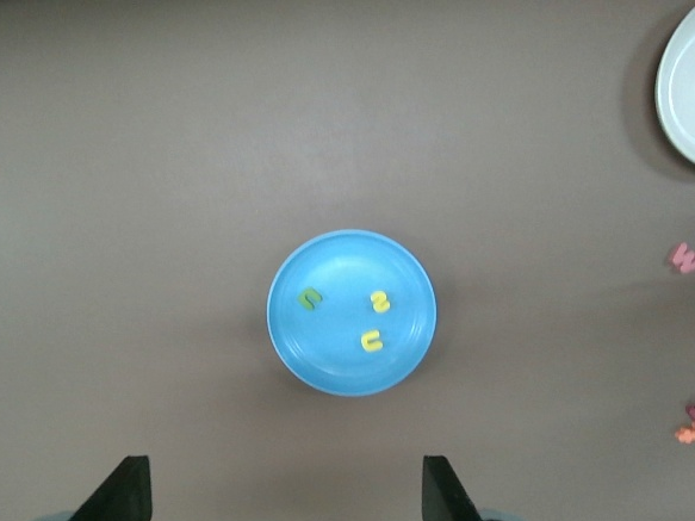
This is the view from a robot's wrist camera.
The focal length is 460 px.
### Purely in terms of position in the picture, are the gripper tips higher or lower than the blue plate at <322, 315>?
lower

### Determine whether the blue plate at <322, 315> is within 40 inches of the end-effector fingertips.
yes

